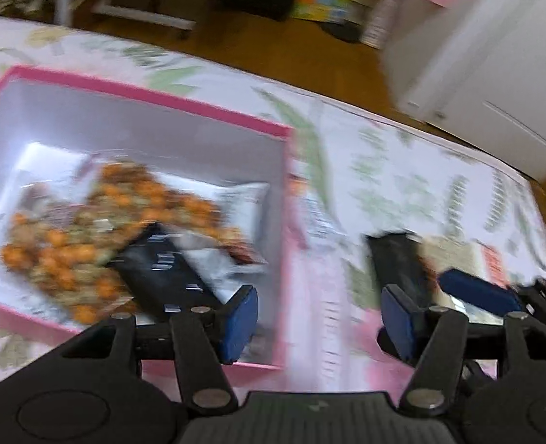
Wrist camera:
<question>What depth would a depth sensor at the camera report for pixel (279, 13)? Roughly is fine. Spell it out.</question>
<answer>One thousand four hundred nineteen millimetres</answer>
<question>Find a black snack packet and give the pixel.</question>
<answer>(160, 272)</answer>
<question>Out of pixel (358, 219) and the pink box located at (282, 219), which one is the farther away?</question>
<answer>Pixel (358, 219)</answer>
